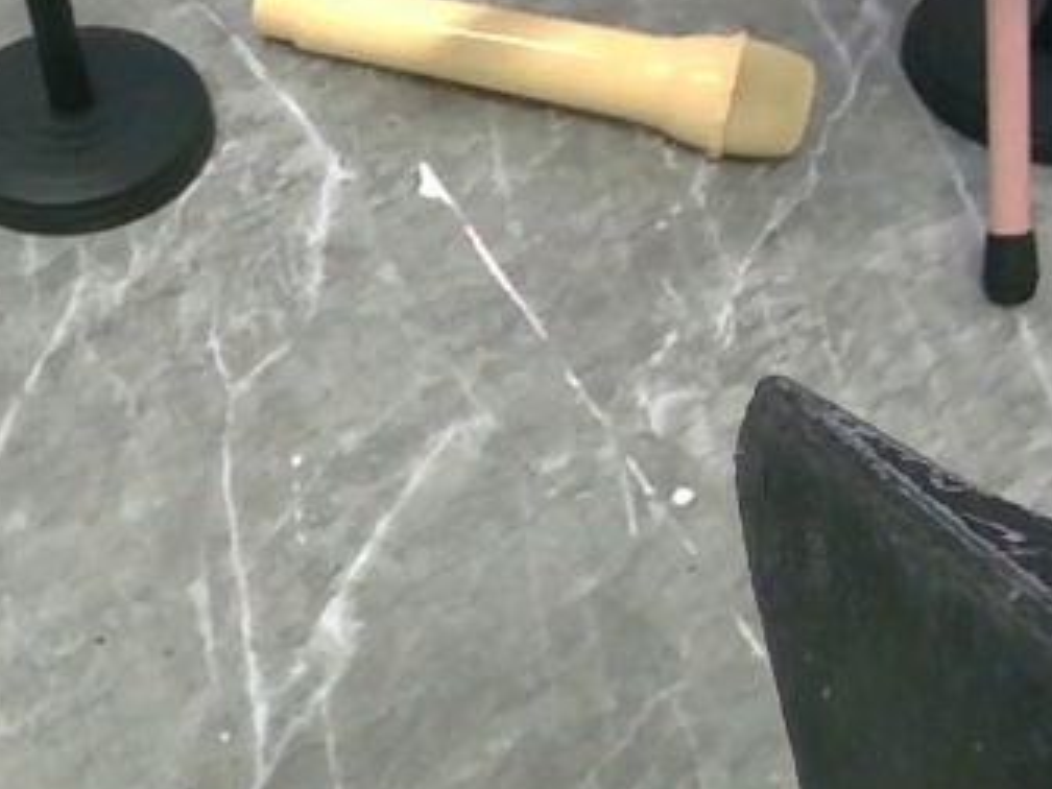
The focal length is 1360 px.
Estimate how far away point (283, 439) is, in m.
0.46
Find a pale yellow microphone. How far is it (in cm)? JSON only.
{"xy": [718, 86], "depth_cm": 51.9}
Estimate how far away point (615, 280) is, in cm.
50.8
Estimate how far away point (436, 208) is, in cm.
53.2
